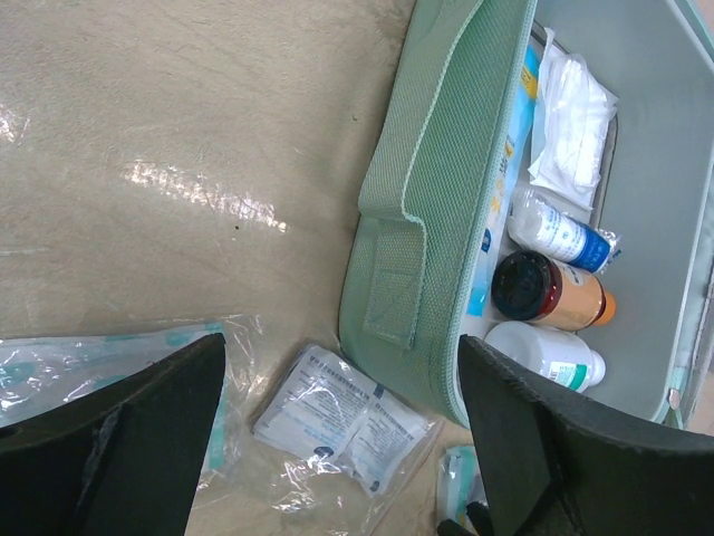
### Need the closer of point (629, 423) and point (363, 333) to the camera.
Point (629, 423), it seems.

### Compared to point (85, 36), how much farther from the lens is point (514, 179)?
It's 12.2 cm deeper.

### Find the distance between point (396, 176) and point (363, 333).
7.5 cm or so.

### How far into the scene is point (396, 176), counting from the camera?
Its depth is about 17.5 cm.

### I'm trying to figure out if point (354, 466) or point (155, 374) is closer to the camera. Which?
That's point (155, 374).

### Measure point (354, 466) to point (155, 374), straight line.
roughly 15.4 cm

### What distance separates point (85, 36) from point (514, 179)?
It's about 23.5 cm.

